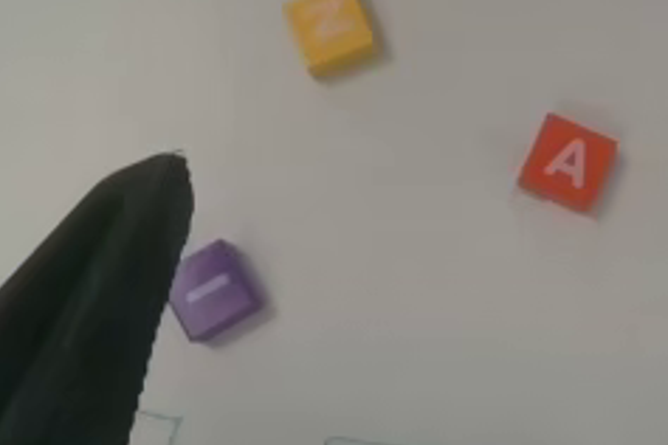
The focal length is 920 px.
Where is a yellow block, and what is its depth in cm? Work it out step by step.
Pixel: (328, 15)
Opposite edges: (299, 42), (365, 16)
Span in pixels = √((365 - 299)² + (42 - 16)²) = 71 px
Actual span ≈ 2.8 cm
Depth = focal length × actual span / span in pixels = 920 × 2.8 / 71 = 36.3 cm
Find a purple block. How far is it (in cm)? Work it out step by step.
Pixel: (215, 297)
Opposite edges: (176, 311), (247, 270)
Span in pixels = √((247 - 176)² + (311 - 270)²) = 82 px
Actual span ≈ 3.1 cm
Depth = focal length × actual span / span in pixels = 920 × 3.1 / 82 = 34.8 cm
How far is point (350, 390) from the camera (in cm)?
36.0
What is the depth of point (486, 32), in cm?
38.1
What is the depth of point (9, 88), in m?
0.381
